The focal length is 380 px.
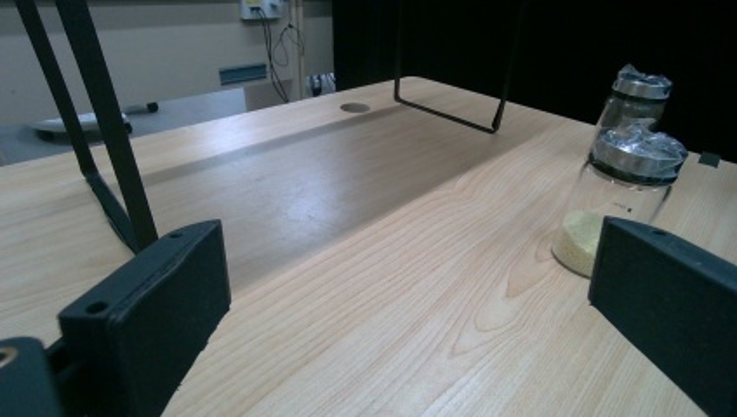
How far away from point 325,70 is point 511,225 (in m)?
1.701

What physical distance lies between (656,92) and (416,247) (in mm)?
375

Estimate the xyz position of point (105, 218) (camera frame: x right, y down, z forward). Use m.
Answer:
(-0.255, 0.009, 0.363)

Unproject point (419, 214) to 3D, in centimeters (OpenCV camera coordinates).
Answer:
(5.5, 0.7, 39.7)

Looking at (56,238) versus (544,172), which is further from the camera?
(544,172)

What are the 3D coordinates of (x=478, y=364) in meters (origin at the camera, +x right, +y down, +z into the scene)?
(0.073, 0.102, 0.246)

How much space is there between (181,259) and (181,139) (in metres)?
0.528

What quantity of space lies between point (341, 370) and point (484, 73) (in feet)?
3.728

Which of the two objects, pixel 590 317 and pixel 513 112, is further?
pixel 513 112

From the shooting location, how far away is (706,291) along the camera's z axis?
6.8 cm

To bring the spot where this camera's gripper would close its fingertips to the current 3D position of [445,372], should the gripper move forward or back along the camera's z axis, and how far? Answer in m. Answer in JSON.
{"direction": "forward", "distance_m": 0.126}

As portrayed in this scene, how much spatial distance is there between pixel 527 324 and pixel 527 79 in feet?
2.965

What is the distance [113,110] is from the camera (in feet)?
0.736

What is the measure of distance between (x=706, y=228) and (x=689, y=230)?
0.071 feet

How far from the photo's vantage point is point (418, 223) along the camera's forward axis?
38.2 centimetres

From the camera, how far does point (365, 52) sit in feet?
5.233

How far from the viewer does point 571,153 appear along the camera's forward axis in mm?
561

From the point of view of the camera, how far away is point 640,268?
82 mm

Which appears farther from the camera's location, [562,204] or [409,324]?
[562,204]

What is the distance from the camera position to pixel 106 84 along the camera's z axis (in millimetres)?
216

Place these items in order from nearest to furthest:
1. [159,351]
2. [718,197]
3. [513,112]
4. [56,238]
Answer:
1. [159,351]
2. [56,238]
3. [718,197]
4. [513,112]

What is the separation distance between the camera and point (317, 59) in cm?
183.5

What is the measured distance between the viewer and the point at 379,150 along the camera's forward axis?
0.537m

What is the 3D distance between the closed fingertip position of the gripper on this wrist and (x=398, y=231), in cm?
25.6

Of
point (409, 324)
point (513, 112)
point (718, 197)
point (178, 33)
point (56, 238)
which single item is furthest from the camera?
point (178, 33)

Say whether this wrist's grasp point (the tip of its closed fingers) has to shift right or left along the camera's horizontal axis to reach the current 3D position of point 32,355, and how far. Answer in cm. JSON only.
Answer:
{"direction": "left", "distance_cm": 5.6}

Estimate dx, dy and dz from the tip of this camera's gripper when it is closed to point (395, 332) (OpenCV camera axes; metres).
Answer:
(0.009, 0.081, 0.152)
